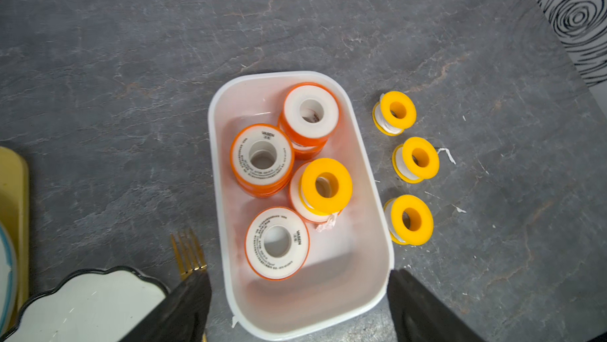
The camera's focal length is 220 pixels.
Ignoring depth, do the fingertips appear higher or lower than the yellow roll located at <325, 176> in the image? Lower
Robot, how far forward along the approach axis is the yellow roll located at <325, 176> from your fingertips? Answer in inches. Roughly 6.1in
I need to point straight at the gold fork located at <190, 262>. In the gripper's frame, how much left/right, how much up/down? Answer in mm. Left 119mm / down 124mm
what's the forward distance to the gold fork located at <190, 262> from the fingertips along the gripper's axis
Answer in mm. Roughly 106mm
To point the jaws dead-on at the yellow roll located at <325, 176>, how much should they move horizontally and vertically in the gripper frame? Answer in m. Right 0.032m / down 0.051m
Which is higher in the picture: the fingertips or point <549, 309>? The fingertips
